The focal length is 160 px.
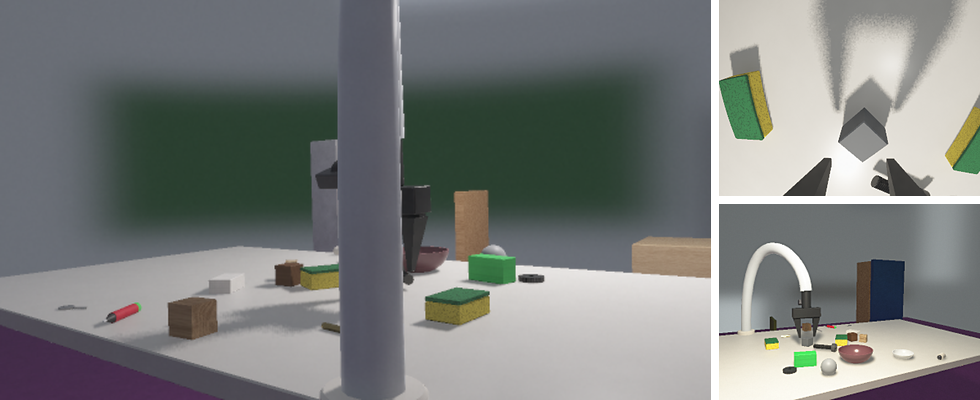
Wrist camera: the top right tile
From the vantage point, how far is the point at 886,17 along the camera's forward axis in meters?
0.165

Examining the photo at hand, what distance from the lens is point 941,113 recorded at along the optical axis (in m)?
0.193

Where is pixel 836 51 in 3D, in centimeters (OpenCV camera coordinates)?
(-1.6, -5.3, 18.3)

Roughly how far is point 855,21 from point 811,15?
5.2 cm

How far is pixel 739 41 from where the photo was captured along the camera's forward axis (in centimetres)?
18.9

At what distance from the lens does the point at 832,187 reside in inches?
9.92

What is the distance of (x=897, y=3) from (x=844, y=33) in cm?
6.9

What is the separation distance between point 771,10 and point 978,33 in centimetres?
26.4

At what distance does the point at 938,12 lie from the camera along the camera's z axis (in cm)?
15.4

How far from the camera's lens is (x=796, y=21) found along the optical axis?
0.176 meters

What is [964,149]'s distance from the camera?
0.174m

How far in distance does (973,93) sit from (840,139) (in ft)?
0.602

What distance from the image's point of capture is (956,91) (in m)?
0.181

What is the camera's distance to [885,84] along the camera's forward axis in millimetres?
189

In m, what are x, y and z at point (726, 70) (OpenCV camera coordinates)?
(-0.191, -0.043, 0.205)

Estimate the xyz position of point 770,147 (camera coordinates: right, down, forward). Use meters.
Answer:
(-0.129, 0.077, 0.238)
